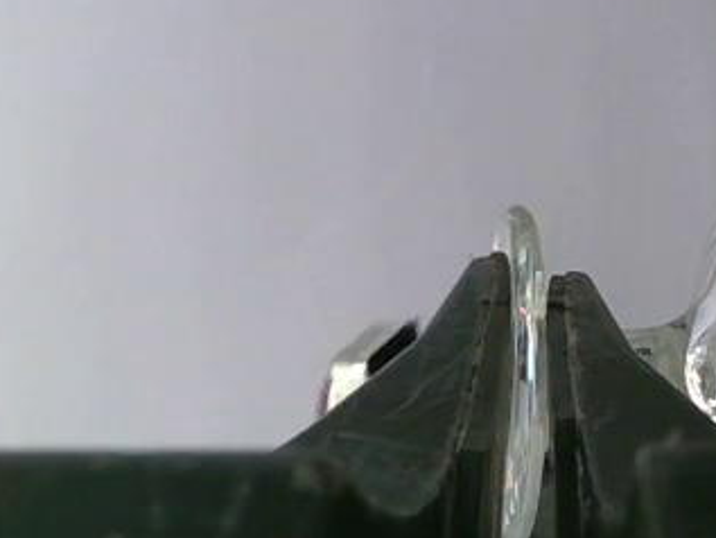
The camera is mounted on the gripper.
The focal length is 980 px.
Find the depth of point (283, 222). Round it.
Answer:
0.90 m
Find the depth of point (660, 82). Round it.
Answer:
0.92 m
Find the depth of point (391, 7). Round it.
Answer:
0.90 m
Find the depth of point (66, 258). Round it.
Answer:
0.88 m
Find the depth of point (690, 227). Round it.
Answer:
0.93 m
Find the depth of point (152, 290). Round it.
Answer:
0.89 m
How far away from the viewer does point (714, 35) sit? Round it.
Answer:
0.93 m
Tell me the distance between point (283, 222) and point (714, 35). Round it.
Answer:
0.47 m
